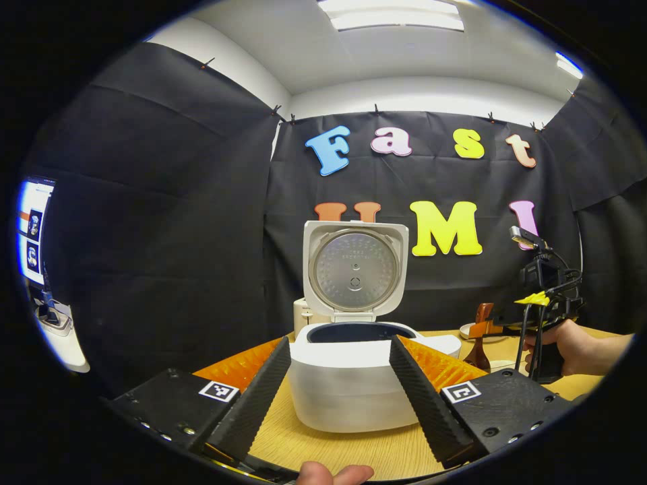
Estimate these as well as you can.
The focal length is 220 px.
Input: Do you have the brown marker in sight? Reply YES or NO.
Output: NO
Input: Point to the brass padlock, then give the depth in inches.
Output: This image doesn't seem to have a brass padlock in it.
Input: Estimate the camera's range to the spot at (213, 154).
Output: approx. 30.6 inches
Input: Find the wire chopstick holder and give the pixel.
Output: No wire chopstick holder in view, so I can't say.
